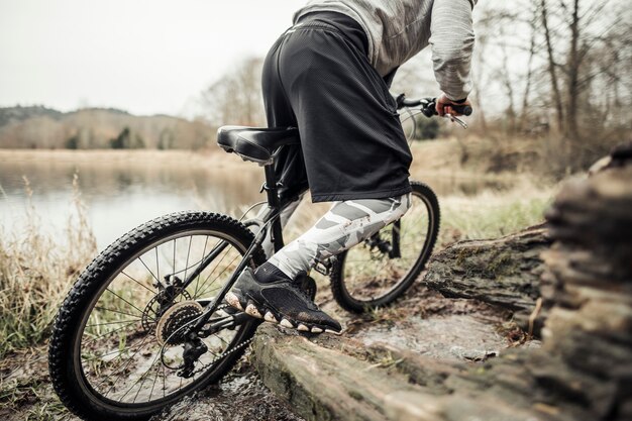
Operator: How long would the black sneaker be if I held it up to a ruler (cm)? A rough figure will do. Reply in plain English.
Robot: It measures roughly 28 centimeters.
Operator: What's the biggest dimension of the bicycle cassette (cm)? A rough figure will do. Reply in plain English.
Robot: Looks like 15 centimeters.
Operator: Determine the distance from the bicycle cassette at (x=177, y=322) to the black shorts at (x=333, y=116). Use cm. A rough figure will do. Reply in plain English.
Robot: Best guess: 66 centimeters.
